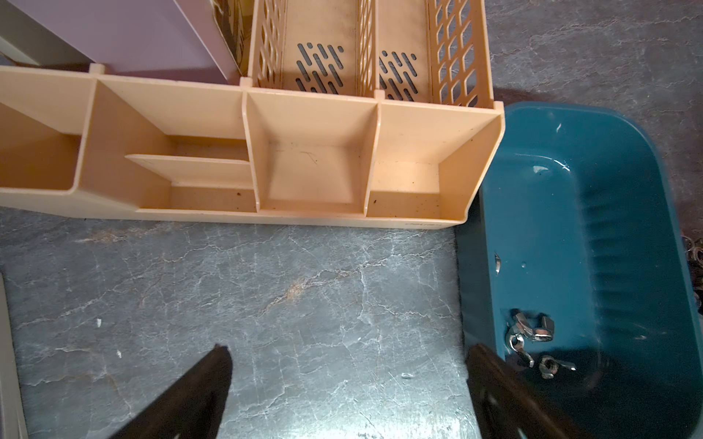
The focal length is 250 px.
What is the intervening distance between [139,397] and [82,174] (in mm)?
168

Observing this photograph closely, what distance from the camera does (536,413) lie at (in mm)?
63

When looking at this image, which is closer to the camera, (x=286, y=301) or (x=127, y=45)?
(x=127, y=45)

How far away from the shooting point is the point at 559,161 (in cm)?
27.1

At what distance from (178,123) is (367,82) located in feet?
0.472

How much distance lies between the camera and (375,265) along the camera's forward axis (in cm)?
23.2

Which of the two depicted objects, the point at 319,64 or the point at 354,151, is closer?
the point at 354,151

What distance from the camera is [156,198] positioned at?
0.189 meters

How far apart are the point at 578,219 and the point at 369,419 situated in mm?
283

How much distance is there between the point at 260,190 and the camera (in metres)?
0.179

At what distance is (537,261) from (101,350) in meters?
0.396

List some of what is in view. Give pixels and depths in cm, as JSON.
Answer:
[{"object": "single nut", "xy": [547, 367], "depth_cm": 23.0}, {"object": "beige file organiser", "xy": [311, 152], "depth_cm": 20.5}, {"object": "storage box", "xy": [570, 228], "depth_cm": 26.1}, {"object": "desk", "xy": [304, 284], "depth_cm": 22.1}]

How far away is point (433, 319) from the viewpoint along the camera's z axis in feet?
0.752

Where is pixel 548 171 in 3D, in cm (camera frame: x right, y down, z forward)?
(21.9, -4.7, 26.9)

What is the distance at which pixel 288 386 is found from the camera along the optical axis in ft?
0.676

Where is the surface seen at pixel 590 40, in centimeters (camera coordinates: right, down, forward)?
(30.5, -20.9, 31.0)

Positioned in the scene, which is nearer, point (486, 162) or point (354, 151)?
point (486, 162)

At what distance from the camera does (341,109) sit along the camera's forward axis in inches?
6.25
